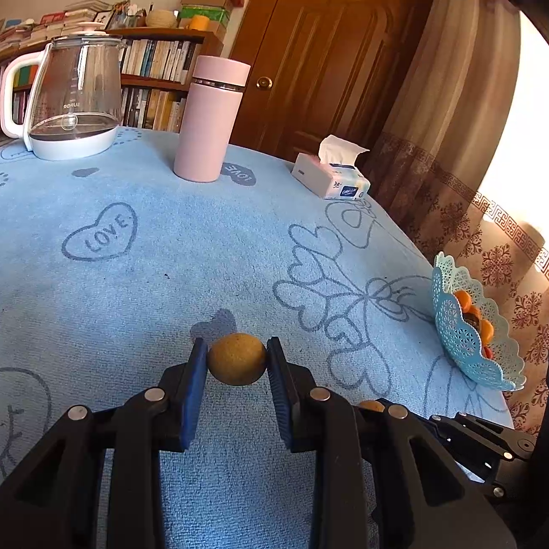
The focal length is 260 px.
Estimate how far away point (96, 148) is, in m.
0.293
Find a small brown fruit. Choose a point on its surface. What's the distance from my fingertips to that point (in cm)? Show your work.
Where the fingertips would meet: pixel (236, 346), depth ≈ 13.1 cm
Small brown fruit: pixel (236, 360), depth ≈ 11.0 cm
Forward = object depth - fingertip depth = 11.0 - 13.1 = -2.1 cm
Right of the fingertips ≈ 0.0 cm
Down from the fingertips ≈ 0.1 cm
Distance = √(forward² + right² + down²) = √((-2.1)² + 0.0² + 0.1²) = 2.1 cm
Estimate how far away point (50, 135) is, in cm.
23.6
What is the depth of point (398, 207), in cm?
81.5
